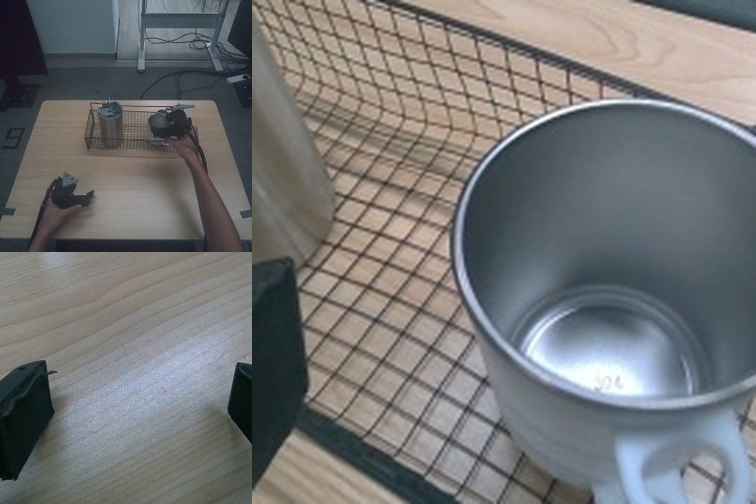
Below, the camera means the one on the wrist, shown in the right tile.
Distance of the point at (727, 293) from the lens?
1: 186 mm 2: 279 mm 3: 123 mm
1: 186 mm
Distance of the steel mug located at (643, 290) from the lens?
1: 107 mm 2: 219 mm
2: 219 mm
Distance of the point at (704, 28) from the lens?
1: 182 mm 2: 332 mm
2: 332 mm
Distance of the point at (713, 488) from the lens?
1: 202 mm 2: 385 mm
1: 202 mm
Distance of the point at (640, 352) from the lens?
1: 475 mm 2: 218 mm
2: 218 mm
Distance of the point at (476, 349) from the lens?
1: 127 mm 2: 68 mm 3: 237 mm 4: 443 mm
3: 237 mm
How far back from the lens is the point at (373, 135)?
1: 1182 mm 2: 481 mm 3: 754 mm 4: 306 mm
4: 306 mm
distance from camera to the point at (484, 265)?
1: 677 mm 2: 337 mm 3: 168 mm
3: 168 mm
